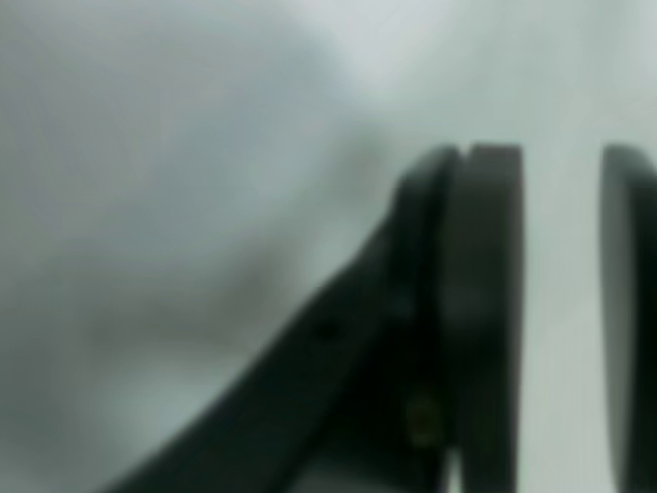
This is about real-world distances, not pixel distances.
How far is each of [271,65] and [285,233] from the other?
0.036 meters

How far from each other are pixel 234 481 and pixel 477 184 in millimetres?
44

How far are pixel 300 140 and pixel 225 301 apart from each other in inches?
1.45

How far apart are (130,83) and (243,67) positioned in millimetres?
23

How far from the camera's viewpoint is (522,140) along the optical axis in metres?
0.182

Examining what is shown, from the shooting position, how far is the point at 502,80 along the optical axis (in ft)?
0.603

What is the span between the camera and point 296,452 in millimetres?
71

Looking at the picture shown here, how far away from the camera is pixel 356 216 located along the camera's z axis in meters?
0.184

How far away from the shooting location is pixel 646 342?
0.281 ft

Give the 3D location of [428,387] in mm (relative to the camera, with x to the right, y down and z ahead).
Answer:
(11, 15, 93)

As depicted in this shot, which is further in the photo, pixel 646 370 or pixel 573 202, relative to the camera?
pixel 573 202

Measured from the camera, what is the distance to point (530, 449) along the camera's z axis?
0.580ft

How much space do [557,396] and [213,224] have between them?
8.1 centimetres

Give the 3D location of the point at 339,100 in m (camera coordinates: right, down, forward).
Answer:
(0.003, -0.031, 0.186)

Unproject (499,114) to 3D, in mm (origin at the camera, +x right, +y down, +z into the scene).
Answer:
(37, -29, 183)

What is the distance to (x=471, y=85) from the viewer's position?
0.604 ft

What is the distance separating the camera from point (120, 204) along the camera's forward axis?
0.189 metres

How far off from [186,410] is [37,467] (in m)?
0.030

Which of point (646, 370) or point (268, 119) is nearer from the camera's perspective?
point (646, 370)

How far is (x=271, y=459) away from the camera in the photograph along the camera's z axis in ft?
0.230
